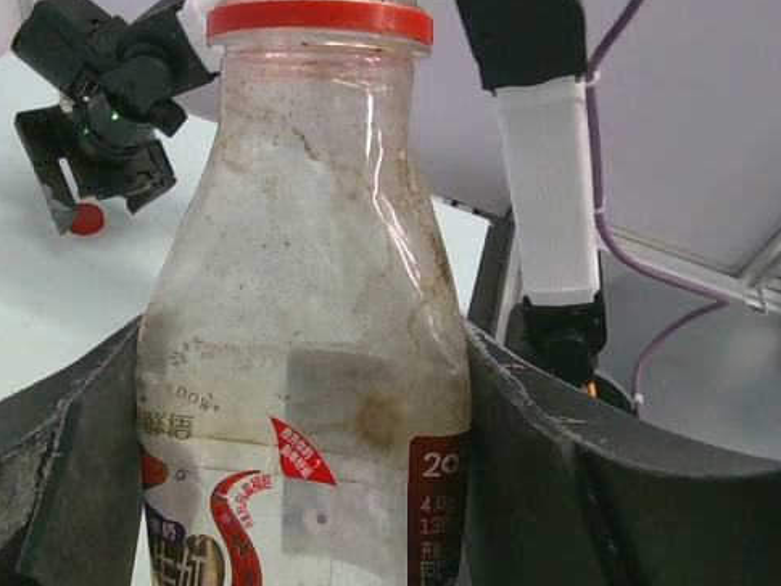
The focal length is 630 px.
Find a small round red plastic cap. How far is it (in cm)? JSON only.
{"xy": [90, 222], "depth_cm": 66.3}
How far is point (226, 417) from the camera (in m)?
0.102
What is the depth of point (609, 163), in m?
0.771
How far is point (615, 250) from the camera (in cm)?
71.7
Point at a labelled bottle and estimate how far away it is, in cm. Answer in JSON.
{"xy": [301, 371], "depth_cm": 10.0}
